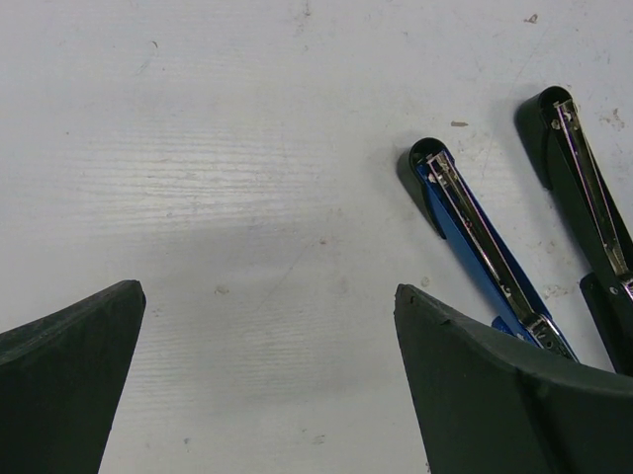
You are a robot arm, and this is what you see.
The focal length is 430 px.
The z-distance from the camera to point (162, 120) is 25.3cm.
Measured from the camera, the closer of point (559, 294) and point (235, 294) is point (235, 294).
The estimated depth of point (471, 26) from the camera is 30.0cm.
